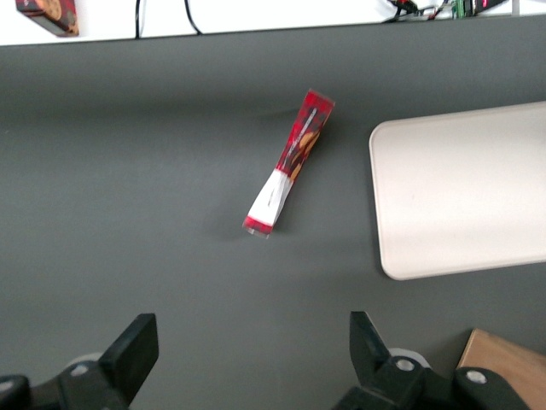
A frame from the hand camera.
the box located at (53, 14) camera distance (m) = 0.489
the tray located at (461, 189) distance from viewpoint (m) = 0.560
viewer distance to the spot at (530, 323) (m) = 0.578
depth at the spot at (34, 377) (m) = 0.584
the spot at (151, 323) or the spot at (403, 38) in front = spot at (151, 323)
